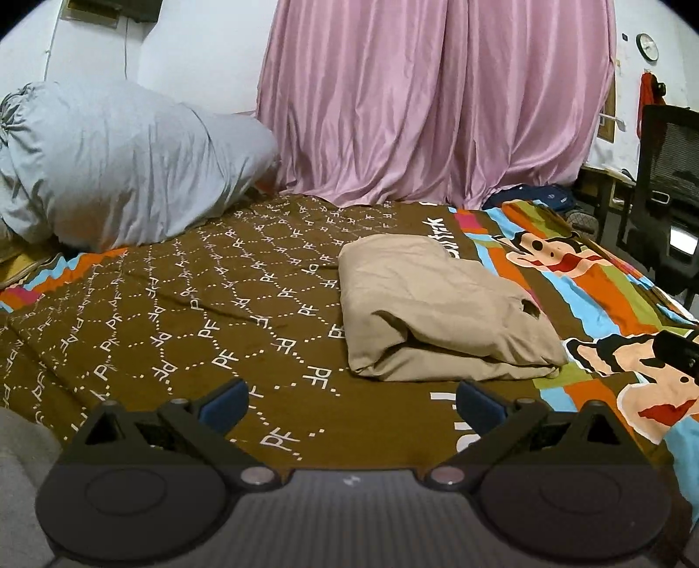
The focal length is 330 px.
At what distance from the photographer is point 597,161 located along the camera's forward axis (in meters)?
1.271

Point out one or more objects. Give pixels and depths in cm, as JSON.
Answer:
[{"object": "bed", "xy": [196, 315], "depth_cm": 41.9}]

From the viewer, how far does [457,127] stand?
1.204 metres

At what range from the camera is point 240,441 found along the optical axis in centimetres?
23.0

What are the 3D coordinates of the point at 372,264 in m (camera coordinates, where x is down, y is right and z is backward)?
(-0.052, 0.028, -0.430)

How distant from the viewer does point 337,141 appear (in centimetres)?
122.5

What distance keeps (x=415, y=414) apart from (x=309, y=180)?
1.258 metres

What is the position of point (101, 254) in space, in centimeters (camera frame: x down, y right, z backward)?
(-11.8, -58.9, -59.0)

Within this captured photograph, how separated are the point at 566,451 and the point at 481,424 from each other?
5.8cm

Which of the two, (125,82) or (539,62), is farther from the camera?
(539,62)

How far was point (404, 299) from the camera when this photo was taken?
346 millimetres

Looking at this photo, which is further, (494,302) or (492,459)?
(494,302)

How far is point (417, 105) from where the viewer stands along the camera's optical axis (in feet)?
3.703

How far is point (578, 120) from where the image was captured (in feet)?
3.855

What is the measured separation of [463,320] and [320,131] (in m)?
1.190

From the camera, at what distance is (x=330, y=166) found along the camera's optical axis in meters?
1.257

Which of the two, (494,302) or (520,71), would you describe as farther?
(520,71)

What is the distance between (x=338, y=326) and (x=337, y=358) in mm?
78
